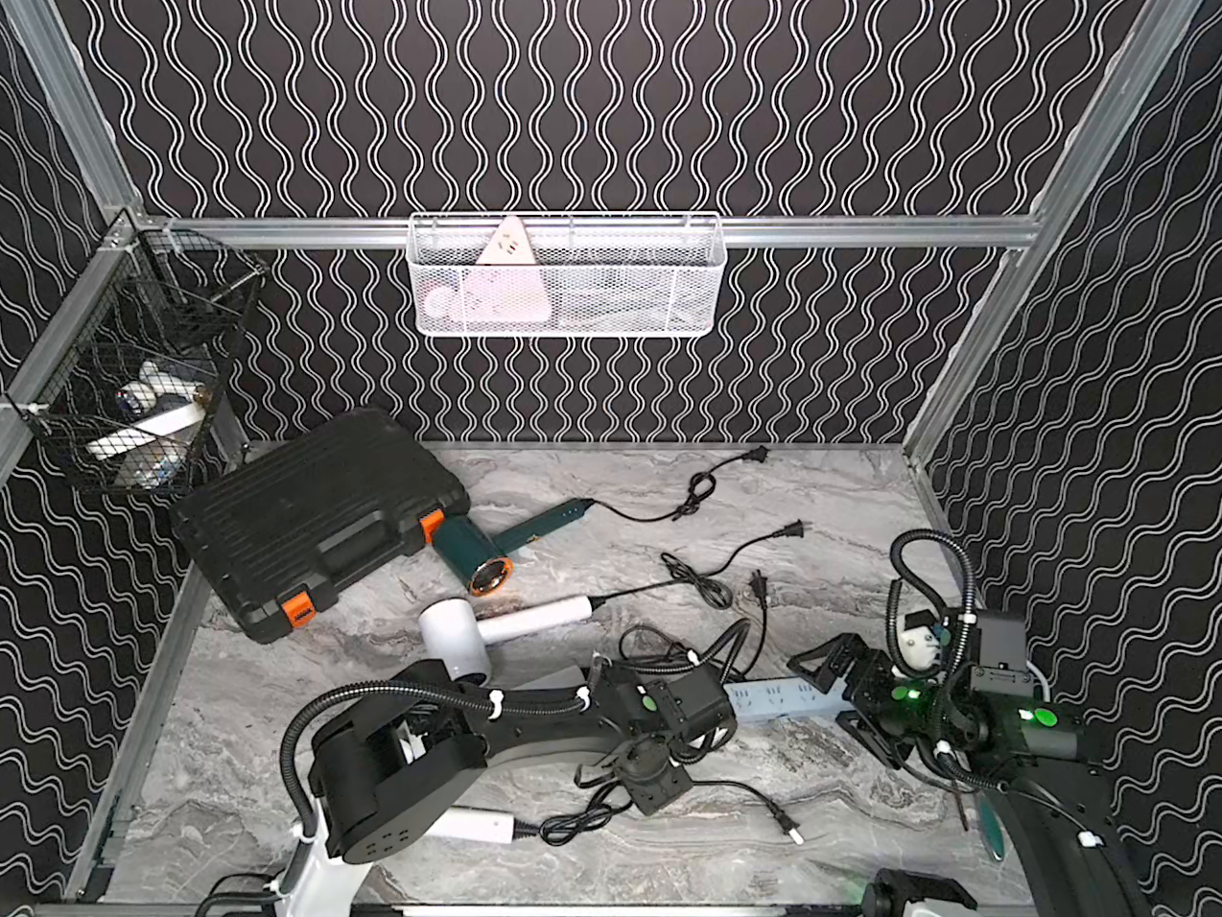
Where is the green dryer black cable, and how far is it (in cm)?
(702, 484), 117.4 cm
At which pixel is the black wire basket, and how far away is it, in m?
(124, 394), 0.854 m
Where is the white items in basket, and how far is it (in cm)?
(163, 413), 77.5 cm
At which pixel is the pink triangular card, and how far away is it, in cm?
(505, 284), 87.4 cm
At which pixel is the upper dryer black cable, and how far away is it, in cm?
(708, 584), 103.7 cm
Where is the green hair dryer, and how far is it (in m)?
(482, 559), 0.993 m
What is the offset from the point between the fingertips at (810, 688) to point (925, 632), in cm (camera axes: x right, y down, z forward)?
9.2, -7.2, -6.5
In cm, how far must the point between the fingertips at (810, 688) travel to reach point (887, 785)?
19.7
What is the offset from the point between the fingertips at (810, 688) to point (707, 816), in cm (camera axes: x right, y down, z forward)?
-10.2, 16.6, 5.7
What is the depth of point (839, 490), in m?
1.175
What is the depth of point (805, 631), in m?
1.007
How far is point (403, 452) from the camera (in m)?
1.141
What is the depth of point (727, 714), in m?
0.711
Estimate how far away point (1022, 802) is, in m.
0.509
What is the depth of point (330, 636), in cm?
100.0
